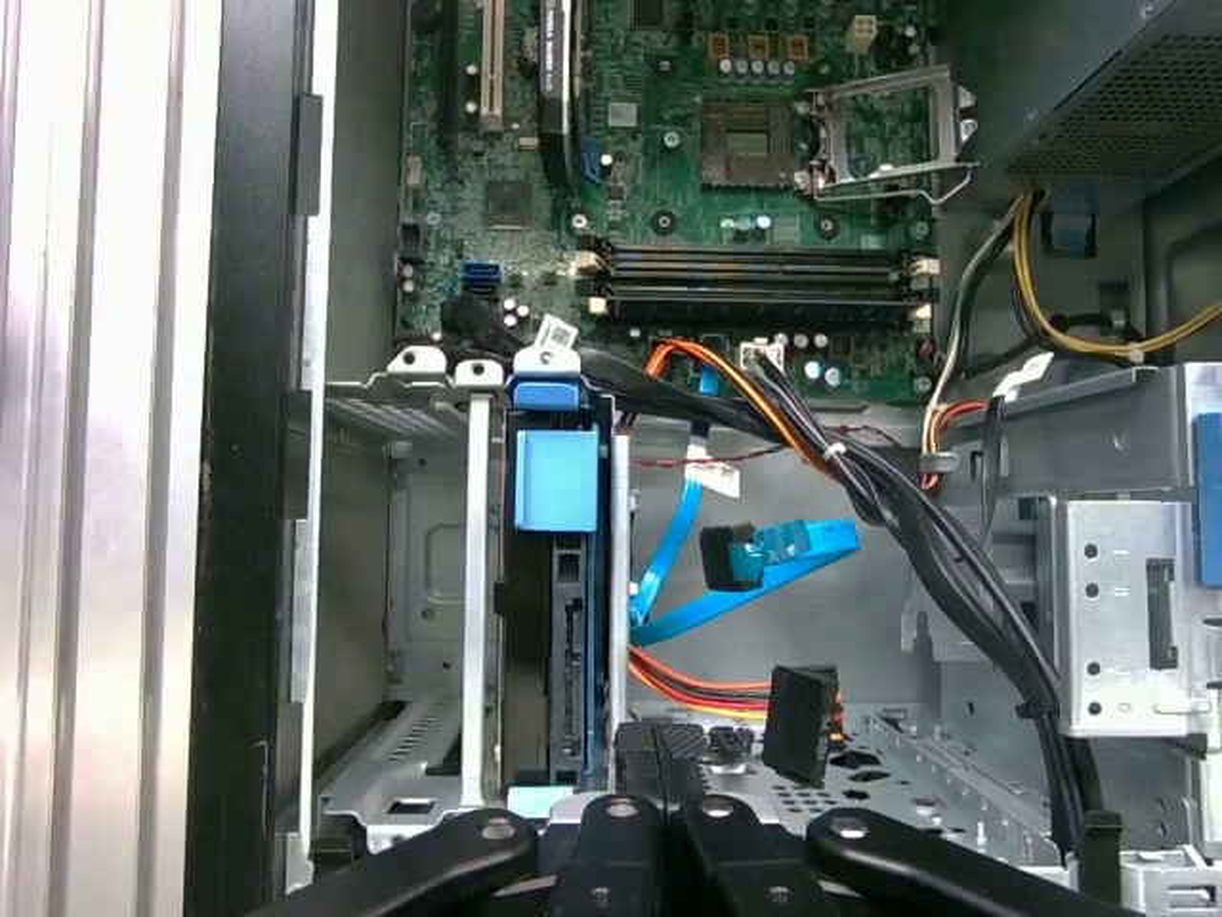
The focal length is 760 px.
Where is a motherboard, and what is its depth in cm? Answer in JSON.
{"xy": [613, 157], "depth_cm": 34.7}
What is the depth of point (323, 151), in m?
0.191
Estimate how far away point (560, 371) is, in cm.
19.8
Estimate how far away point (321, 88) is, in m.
0.192
